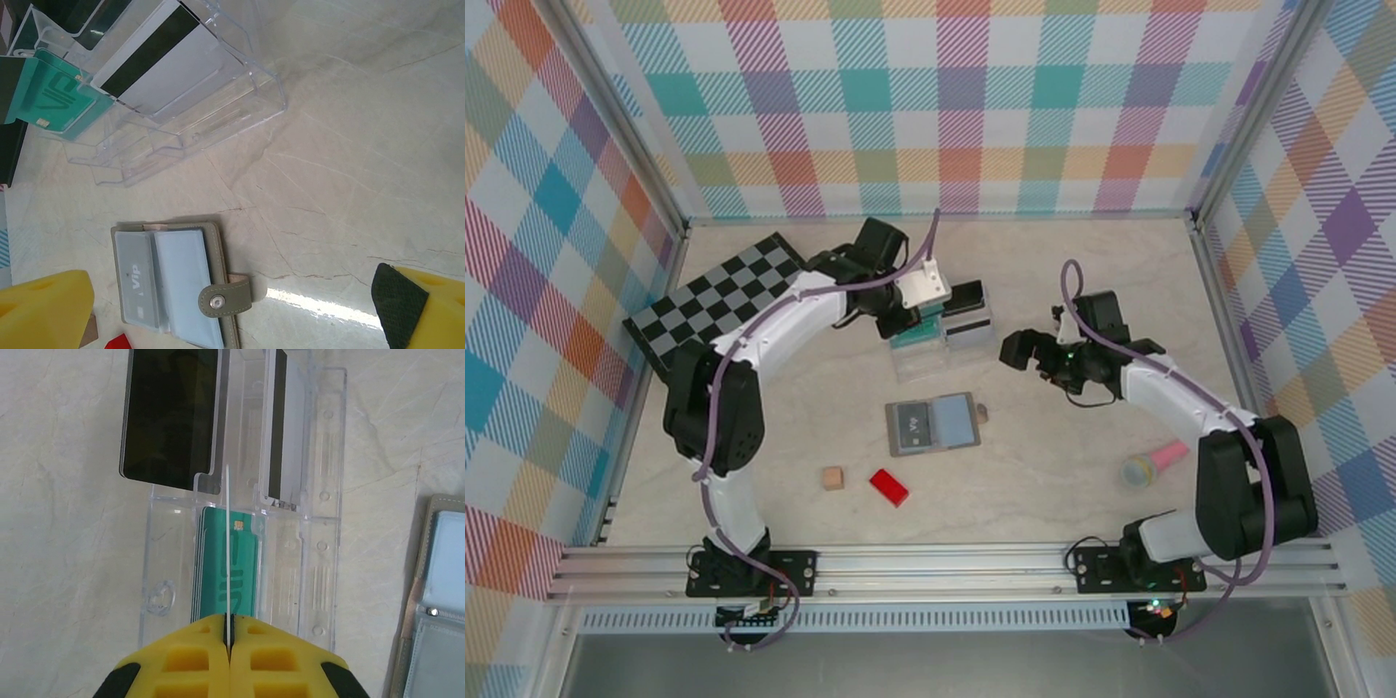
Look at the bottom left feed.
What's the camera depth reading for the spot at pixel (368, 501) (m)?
Seen from the camera, the spot at pixel (368, 501) lies at a depth of 0.205 metres.
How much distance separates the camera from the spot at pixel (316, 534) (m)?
From where the picture was taken, the spot at pixel (316, 534) is about 0.211 metres away.
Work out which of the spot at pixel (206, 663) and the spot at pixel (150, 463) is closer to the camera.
Of the spot at pixel (150, 463) and the spot at pixel (206, 663), the one nearer the lens is the spot at pixel (206, 663).
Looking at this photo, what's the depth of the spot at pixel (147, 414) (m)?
The photo places the spot at pixel (147, 414) at a depth of 0.127 metres.
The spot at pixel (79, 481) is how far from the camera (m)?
The range from the camera to the spot at pixel (79, 481) is 0.254 metres.
